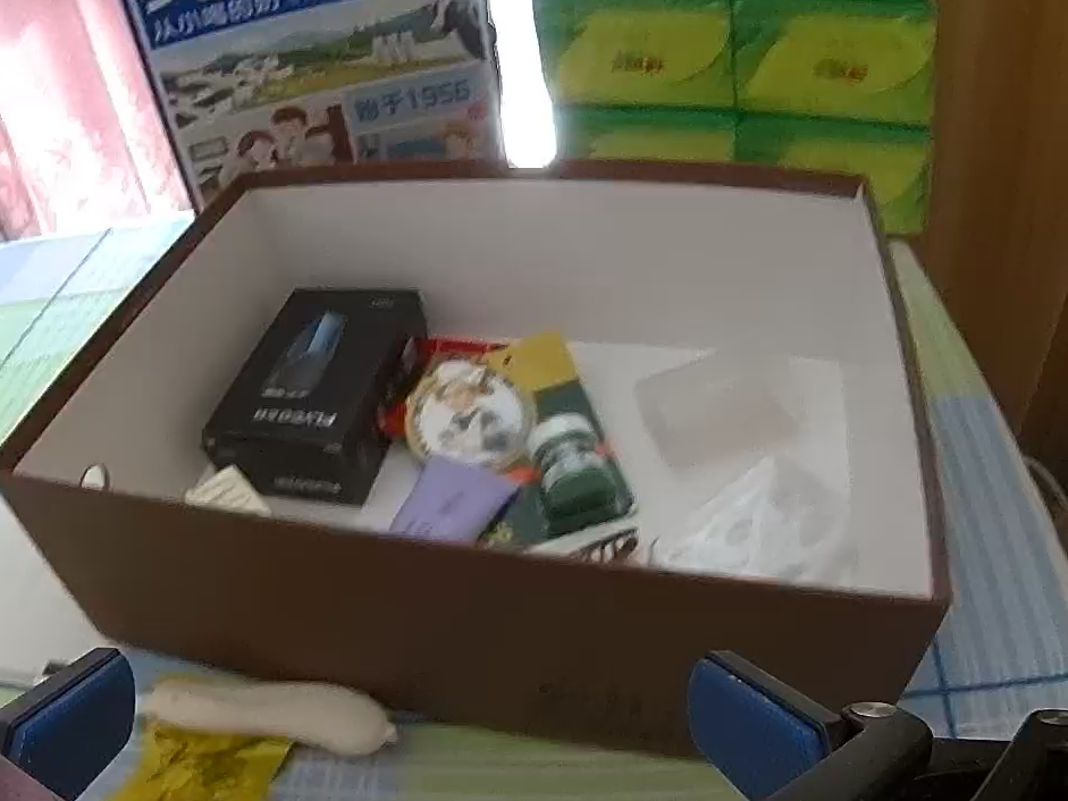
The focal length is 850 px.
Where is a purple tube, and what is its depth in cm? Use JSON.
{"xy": [455, 500], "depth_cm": 38.5}
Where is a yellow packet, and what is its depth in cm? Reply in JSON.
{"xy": [196, 798], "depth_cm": 29.8}
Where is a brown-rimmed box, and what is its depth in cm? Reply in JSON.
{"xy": [670, 264], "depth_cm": 41.8}
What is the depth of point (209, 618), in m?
0.32
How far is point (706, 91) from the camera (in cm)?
48.2
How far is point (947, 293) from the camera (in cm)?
65.6
